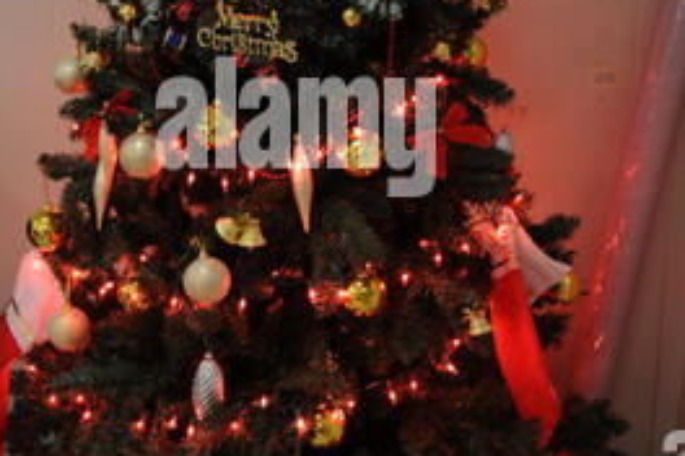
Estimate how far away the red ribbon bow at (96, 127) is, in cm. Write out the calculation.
Endpoints: (128, 90), (83, 156)
True span ≈ 12.9 cm
Apparent span = √((128 − 83)² + (156 − 90)²) = 80 px
Focal length ≈ 960 px
Depth = focal length × true span / apparent span = 960 × 12.9 / 80 = 154.8 cm
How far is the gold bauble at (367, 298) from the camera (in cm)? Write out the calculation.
Endpoints: (365, 274), (365, 317)
True span ≈ 6.1 cm
Apparent span = 317 − 274 = 43 px
Depth = focal length × true span / apparent span = 960 × 6.1 / 43 = 136.2 cm
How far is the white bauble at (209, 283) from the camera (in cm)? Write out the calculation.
Endpoints: (204, 251), (204, 309)
True span ≈ 8.1 cm
Apparent span = 309 − 251 = 58 px
Depth = focal length × true span / apparent span = 960 × 8.1 / 58 = 134.1 cm
